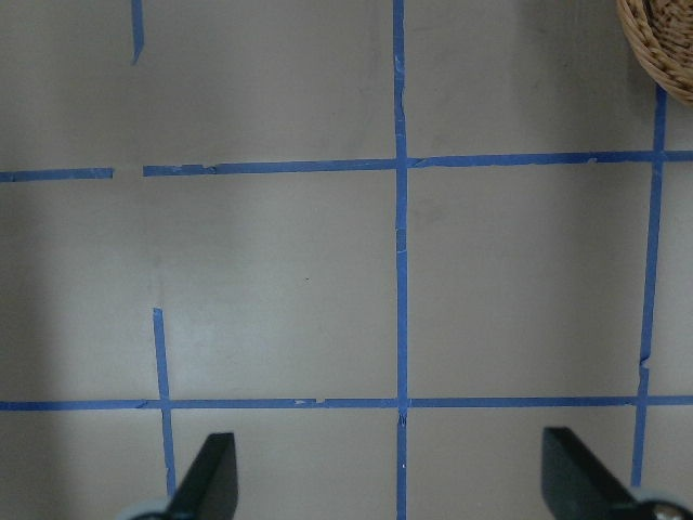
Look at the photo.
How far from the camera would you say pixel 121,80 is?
approx. 47.5 centimetres
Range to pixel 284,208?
approx. 48.5 centimetres
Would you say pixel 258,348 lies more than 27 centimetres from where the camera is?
yes
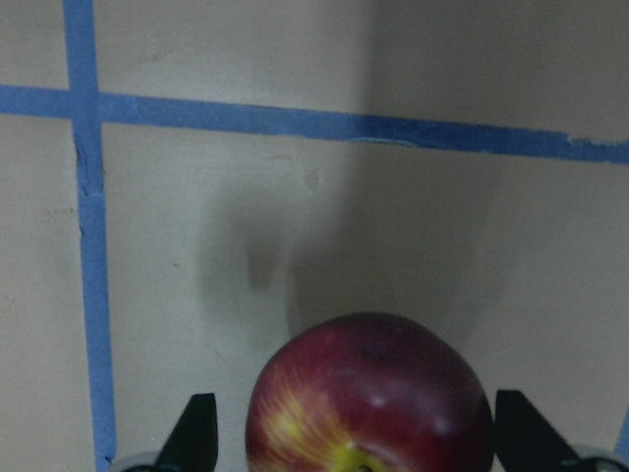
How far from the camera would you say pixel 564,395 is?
approx. 20.4 centimetres
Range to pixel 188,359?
approx. 19.2 centimetres
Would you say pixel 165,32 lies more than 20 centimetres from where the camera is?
no
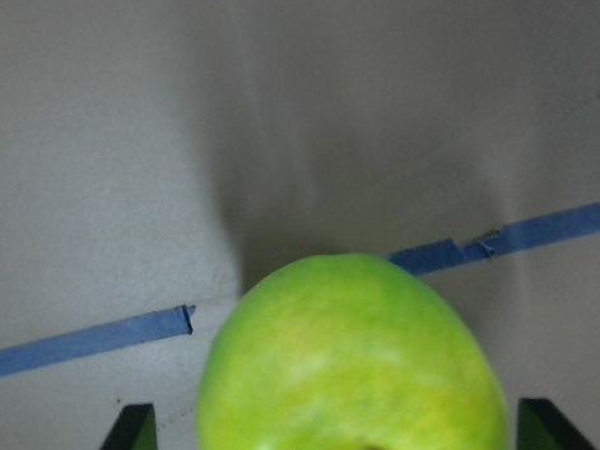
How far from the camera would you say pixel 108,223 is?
approx. 18.8 centimetres
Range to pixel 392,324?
approx. 14.2 centimetres
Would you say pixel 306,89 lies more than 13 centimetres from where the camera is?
yes
